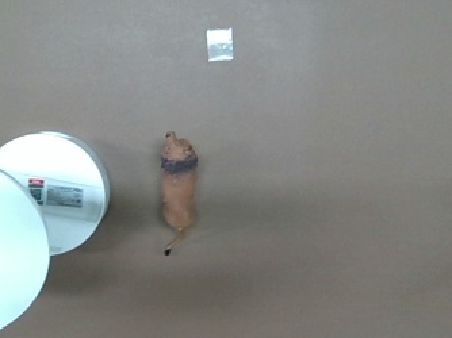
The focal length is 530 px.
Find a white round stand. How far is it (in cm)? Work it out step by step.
Position in the image: (52, 164)
Edge pixels: (27, 135), (93, 233)
Span in pixels = √((93 - 27)² + (233 - 135)²) = 118 px
Real span ≈ 11.0 cm
Distance = focal length · real span / span in pixels = 530 · 11.0 / 118 = 49.4 cm
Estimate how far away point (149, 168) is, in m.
0.53
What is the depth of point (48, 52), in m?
0.50
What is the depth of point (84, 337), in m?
0.56
